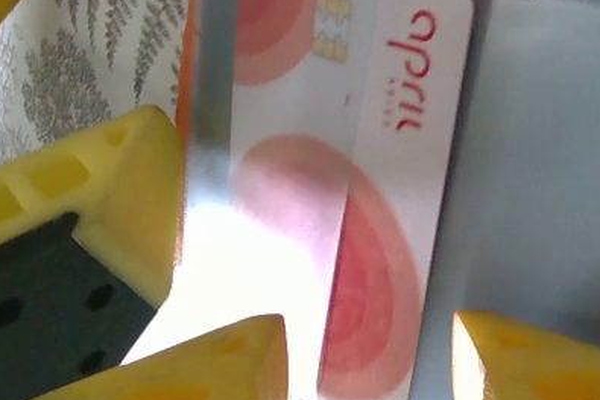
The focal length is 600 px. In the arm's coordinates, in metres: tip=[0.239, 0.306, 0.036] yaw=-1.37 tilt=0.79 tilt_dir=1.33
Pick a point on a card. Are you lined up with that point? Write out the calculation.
Card: pixel (366, 117)
Going straight down, the gripper lands at: (450, 295)
Error right in the image ≈ -0.017 m
Error up in the image ≈ 0.032 m
Image right, in the arm's axes = (cos(yaw), sin(yaw)) = (cos(-1.37), sin(-1.37)) = (0.199, -0.980)
Image up, in the arm's axes = (-sin(yaw), cos(yaw)) = (0.980, 0.199)
Move = error right × image right + error up × image up = -0.017 × (0.199, -0.980) + 0.032 × (0.980, 0.199) = (0.028, 0.023) m
Goal = tip + move = (0.239, 0.306) + (0.028, 0.023) = (0.267, 0.329) m
Distance to move = √(0.028² + 0.023²) = 0.036 m
Lined up (within 0.02 m)? 0.036 ≥ 0.02, so no
